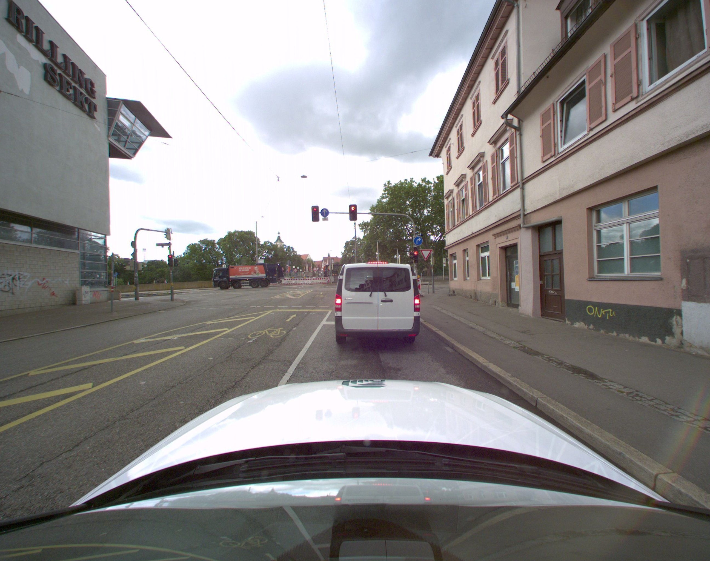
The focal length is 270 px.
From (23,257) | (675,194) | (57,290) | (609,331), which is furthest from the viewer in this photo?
(57,290)

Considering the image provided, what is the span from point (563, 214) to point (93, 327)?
52.2 feet

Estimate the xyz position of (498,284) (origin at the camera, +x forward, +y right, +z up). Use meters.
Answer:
(11.46, 5.97, -0.24)

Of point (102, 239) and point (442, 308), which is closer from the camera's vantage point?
point (442, 308)

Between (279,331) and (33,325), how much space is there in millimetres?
10484

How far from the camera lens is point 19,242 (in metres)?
13.3

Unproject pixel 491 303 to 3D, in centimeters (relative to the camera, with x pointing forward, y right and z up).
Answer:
(1226, 607, -110)

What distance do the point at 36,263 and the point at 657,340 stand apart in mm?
24918

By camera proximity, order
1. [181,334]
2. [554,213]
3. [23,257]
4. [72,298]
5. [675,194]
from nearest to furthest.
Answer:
[675,194] → [181,334] → [554,213] → [23,257] → [72,298]

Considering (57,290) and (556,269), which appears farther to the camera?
(57,290)

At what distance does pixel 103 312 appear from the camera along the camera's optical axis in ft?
43.5

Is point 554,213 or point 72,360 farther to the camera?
point 554,213

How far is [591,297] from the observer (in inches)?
266

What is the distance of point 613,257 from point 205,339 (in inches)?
399

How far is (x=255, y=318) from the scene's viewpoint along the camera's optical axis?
9.81 meters

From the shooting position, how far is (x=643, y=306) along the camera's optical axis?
18.1 feet

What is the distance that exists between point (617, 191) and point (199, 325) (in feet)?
39.0

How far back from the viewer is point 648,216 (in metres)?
5.52

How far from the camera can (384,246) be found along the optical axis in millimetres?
44660

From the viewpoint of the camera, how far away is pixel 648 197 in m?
5.51

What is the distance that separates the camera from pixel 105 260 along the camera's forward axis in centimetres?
1923

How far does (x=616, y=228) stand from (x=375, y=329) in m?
6.20

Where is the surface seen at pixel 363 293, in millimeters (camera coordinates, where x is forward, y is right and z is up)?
(5558, 73, -303)
